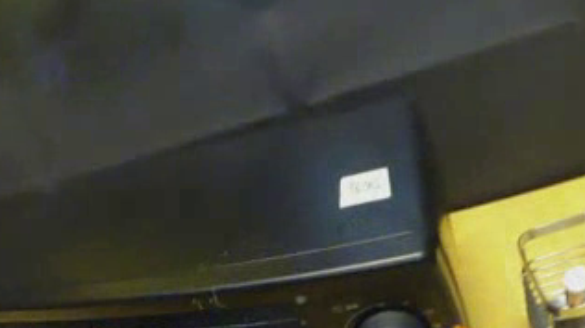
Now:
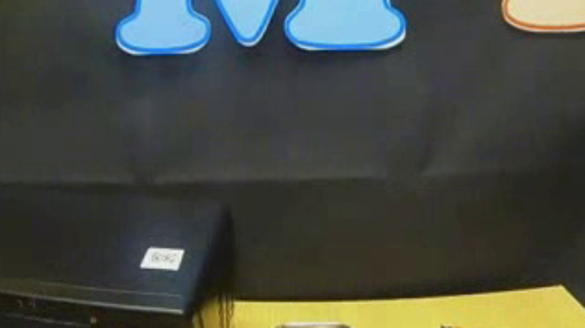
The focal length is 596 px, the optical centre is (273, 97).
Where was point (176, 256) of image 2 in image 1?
[380, 179]
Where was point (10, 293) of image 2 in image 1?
[190, 288]
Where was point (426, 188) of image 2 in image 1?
out of view
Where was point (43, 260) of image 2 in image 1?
[221, 230]
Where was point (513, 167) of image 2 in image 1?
out of view
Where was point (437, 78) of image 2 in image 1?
out of view
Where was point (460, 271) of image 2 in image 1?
out of view
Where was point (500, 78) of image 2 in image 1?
out of view
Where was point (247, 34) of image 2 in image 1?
out of view
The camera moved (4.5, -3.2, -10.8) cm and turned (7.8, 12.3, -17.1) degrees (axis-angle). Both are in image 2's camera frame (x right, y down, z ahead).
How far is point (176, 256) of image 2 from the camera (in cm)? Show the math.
In image 1: (380, 179)
Lens distortion: too large to triangulate
Estimated depth ≈ 43.4 cm
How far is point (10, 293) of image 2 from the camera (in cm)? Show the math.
In image 1: (190, 288)
Lens distortion: too large to triangulate
Estimated depth ≈ 34.9 cm
